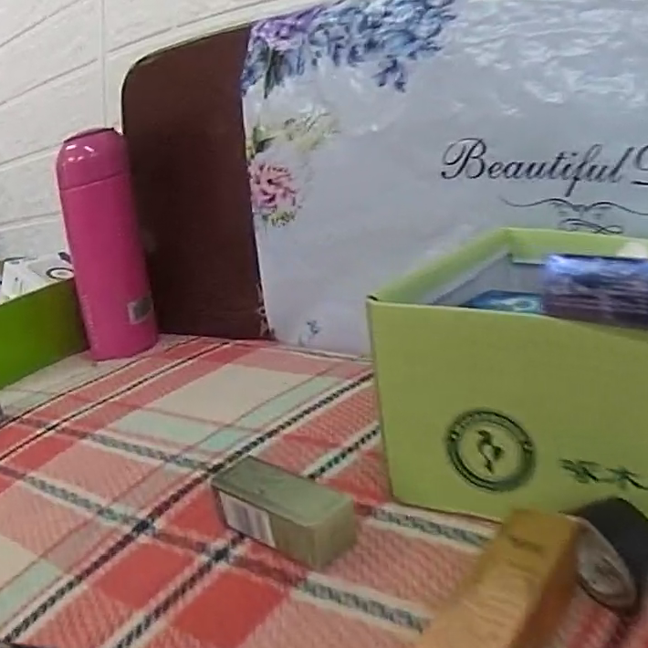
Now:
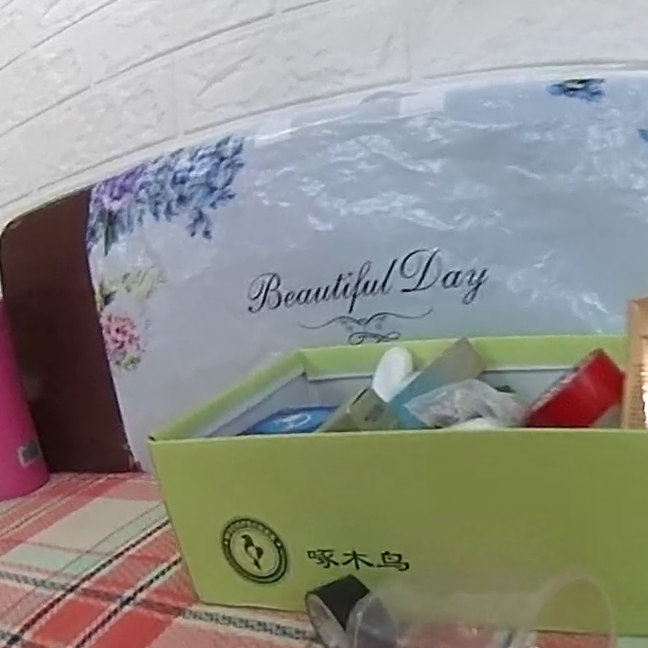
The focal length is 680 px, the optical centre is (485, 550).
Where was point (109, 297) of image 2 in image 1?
[265, 143]
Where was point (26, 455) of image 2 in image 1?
[136, 312]
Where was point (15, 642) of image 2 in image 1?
[144, 529]
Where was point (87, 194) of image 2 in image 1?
[245, 32]
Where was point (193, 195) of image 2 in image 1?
[386, 42]
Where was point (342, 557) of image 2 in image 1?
[606, 473]
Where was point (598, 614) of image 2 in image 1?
out of view
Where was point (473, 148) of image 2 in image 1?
out of view
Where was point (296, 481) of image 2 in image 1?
[572, 377]
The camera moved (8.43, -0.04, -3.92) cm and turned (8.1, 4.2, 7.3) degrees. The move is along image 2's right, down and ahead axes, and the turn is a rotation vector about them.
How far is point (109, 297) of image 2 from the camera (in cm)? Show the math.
Same point in image 1: (265, 143)
Lens distortion: too large to triangulate
Depth ≈ 45.4 cm
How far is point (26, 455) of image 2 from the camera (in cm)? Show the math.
Same point in image 1: (136, 312)
Lens distortion: too large to triangulate
Depth ≈ 52.2 cm
